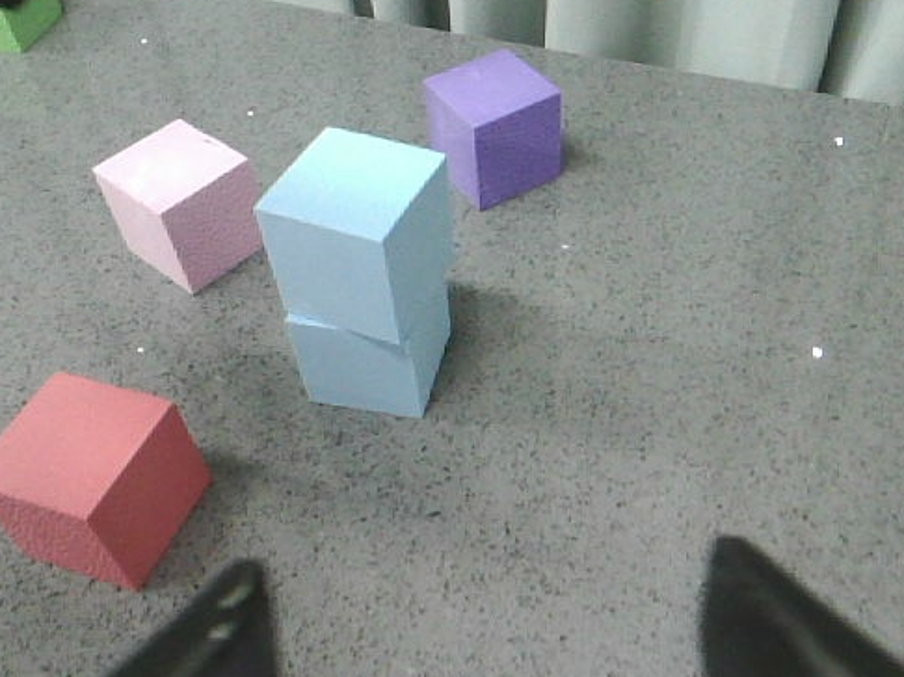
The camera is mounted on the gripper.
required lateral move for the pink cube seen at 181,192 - Left.
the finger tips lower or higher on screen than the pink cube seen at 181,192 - Lower.
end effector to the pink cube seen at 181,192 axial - 0.384 meters.
